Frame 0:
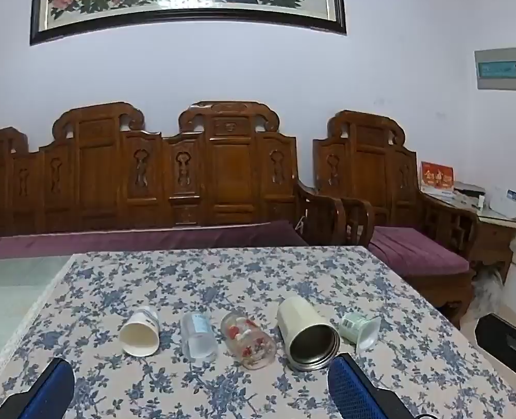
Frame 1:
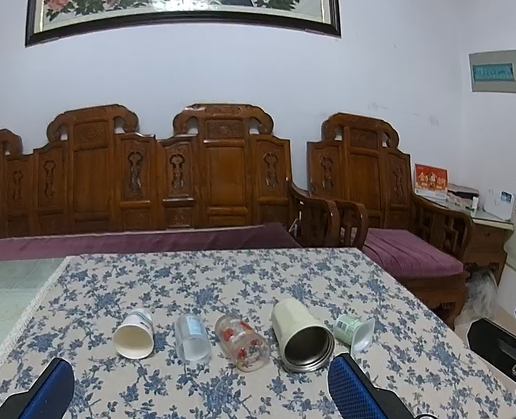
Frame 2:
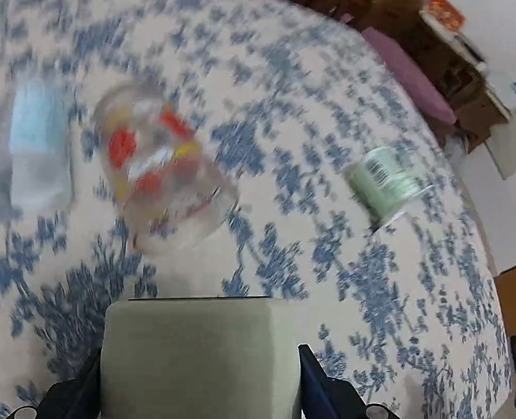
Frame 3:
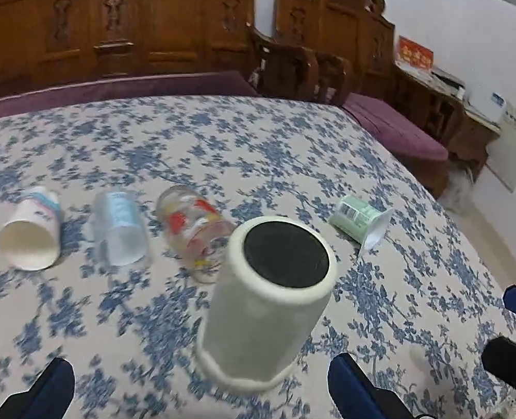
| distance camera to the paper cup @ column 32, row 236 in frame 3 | 0.26 m |
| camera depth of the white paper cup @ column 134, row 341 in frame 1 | 0.47 m |
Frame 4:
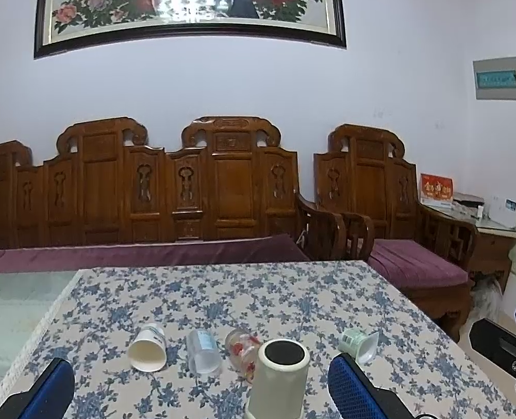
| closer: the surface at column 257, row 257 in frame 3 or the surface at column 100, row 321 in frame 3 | the surface at column 257, row 257 in frame 3 |
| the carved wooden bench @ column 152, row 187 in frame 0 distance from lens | 1.57 m |
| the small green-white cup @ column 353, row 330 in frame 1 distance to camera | 0.52 m |
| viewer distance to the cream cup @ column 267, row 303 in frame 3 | 0.16 m |
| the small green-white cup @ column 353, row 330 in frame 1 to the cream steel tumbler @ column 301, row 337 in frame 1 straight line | 0.11 m |
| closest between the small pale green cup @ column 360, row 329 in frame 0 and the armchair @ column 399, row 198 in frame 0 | the small pale green cup |
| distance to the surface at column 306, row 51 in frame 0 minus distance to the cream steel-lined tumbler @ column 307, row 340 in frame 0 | 1.16 m |
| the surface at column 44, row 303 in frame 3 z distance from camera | 0.25 m |
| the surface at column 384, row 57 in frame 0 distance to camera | 1.73 m |
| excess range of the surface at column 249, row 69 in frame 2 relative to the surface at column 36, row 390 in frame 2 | 0.23 m |
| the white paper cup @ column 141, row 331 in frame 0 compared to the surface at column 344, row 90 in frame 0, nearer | the white paper cup @ column 141, row 331 in frame 0 |
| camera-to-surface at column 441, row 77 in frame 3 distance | 1.60 m |
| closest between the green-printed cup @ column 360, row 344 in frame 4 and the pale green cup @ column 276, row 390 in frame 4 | the pale green cup |
